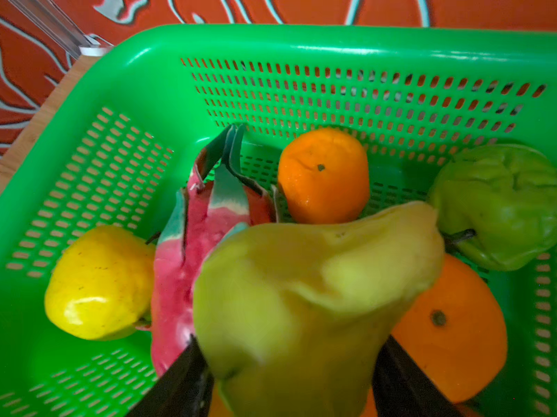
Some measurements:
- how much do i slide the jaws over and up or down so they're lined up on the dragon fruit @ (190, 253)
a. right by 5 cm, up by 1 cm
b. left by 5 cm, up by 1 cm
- b.
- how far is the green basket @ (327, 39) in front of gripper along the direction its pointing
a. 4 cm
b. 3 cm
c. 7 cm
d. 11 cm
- d.
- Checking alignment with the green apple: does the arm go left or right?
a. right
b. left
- a.
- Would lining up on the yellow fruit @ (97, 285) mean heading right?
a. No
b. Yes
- a.
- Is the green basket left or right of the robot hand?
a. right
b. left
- a.
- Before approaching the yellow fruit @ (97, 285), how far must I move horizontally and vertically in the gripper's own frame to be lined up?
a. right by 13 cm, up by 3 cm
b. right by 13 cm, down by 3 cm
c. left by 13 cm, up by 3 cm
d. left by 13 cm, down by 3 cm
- d.
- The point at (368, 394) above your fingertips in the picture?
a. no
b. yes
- a.
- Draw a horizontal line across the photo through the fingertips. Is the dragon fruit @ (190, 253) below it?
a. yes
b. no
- b.
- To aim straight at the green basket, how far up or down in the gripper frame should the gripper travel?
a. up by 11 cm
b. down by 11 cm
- a.
